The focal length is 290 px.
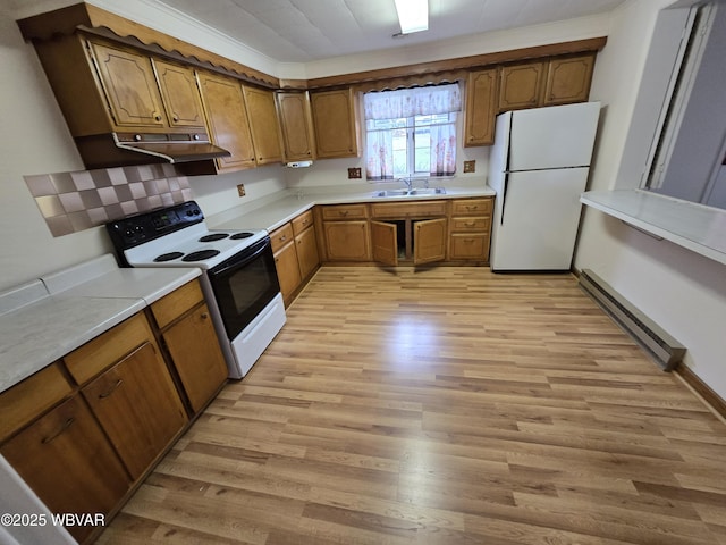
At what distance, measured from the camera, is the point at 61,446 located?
105 cm

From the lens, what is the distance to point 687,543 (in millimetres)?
1062

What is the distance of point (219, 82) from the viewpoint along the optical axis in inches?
92.5

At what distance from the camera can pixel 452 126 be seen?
11.3ft

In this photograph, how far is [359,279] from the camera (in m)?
3.42

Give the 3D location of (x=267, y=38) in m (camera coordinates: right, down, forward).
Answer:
(-0.86, -2.10, 2.60)

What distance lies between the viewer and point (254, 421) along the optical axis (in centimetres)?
171

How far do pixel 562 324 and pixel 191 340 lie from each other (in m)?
2.67

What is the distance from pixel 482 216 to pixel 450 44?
1809mm

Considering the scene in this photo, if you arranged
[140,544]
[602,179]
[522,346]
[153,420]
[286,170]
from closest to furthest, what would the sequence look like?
[140,544] → [153,420] → [522,346] → [602,179] → [286,170]

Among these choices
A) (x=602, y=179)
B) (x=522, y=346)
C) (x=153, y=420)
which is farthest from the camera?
(x=602, y=179)

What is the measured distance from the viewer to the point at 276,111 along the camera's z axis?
3213mm

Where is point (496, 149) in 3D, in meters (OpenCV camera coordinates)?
(1.42, -1.31, 3.09)

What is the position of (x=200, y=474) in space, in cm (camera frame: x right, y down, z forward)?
(-81, 100, 144)

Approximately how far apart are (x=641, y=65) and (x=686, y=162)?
0.85 metres

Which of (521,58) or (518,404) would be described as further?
(521,58)

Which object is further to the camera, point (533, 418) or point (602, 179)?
point (602, 179)

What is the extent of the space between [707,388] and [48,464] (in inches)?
121

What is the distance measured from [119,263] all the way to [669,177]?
412 centimetres

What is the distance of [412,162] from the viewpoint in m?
3.71

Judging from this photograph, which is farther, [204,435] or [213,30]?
[213,30]

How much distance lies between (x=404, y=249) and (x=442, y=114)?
1.68m

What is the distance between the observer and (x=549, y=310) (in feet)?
8.26
